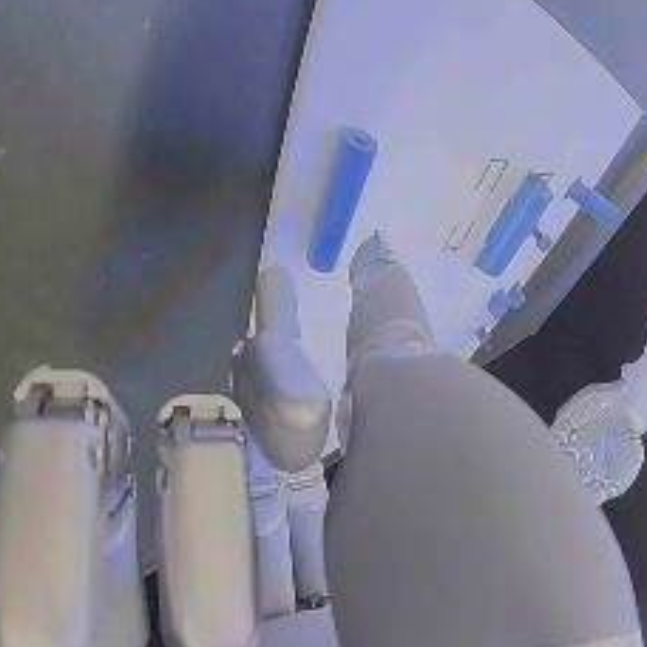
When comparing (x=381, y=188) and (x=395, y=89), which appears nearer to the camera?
(x=395, y=89)

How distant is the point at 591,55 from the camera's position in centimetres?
18.1

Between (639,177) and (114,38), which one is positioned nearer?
(114,38)

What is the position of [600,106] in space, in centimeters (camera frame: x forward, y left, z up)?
(23.0, -20.5, 14.0)

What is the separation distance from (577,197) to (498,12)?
8.16 inches

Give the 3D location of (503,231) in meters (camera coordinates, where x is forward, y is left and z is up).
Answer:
(0.220, -0.110, 0.048)

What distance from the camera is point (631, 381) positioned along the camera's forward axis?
346mm

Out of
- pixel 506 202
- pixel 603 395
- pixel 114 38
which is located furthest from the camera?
pixel 603 395

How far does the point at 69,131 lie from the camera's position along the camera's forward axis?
0.09 metres

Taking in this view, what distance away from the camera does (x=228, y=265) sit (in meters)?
0.15

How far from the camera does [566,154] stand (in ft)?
0.81

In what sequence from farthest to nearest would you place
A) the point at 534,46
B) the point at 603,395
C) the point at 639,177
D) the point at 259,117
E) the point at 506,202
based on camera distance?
the point at 639,177, the point at 603,395, the point at 506,202, the point at 534,46, the point at 259,117

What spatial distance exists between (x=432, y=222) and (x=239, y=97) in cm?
13.1

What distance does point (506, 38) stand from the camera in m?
0.14

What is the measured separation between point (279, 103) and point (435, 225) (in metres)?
0.12

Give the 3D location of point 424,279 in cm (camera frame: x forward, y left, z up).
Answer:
(25.1, -6.7, 2.4)

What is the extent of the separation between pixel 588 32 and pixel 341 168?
17.5 cm

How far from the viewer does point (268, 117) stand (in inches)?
4.74

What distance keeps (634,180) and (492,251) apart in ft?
1.42

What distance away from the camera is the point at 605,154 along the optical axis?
0.30 m

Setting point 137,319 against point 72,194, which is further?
point 137,319

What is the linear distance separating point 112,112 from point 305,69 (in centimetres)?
5.7

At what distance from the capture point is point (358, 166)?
12.9 cm
